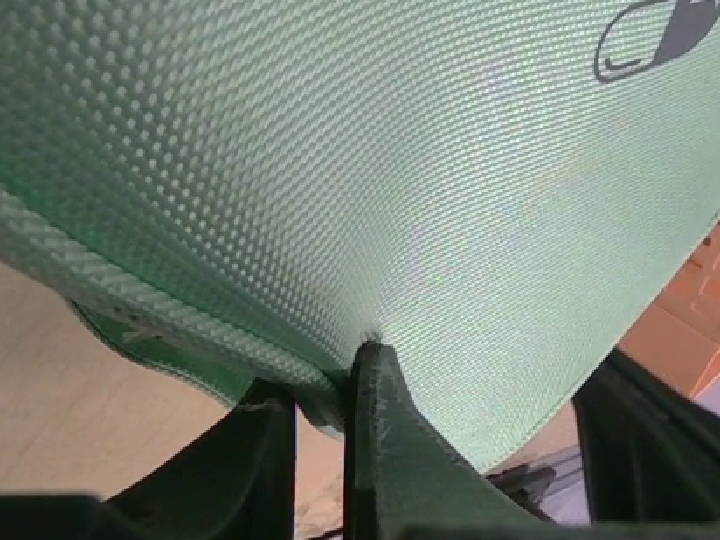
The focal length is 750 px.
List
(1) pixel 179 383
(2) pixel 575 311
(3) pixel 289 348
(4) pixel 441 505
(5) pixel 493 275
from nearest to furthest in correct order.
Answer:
1. (4) pixel 441 505
2. (3) pixel 289 348
3. (5) pixel 493 275
4. (2) pixel 575 311
5. (1) pixel 179 383

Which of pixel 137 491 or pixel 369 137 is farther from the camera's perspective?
pixel 369 137

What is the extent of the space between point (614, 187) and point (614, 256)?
0.031 m

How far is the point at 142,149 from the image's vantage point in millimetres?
94

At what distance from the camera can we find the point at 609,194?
18.1cm

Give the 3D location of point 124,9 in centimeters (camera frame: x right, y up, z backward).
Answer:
(-2.7, 3.0, -8.6)

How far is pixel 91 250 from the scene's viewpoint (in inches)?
3.93

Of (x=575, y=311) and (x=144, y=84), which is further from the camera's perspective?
(x=575, y=311)

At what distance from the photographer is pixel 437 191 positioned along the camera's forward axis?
0.134 m

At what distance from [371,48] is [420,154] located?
2.3 centimetres

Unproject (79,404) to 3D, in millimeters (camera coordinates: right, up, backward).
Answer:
(-85, -41, -231)

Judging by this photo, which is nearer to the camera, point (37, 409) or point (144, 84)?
point (144, 84)

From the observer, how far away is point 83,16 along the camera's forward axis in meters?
0.084

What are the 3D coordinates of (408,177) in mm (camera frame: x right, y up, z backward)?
(8, 16, -127)

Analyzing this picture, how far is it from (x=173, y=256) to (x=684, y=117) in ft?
0.444

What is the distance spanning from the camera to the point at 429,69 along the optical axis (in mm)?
118

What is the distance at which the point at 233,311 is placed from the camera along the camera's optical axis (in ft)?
0.386

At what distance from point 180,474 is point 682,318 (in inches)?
18.51

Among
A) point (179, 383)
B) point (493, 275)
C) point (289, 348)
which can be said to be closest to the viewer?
point (289, 348)

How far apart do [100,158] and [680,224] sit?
18.6 centimetres

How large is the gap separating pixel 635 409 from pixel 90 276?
21.9 cm

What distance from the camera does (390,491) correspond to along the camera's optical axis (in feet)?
0.263

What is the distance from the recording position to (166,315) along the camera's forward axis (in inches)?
4.24
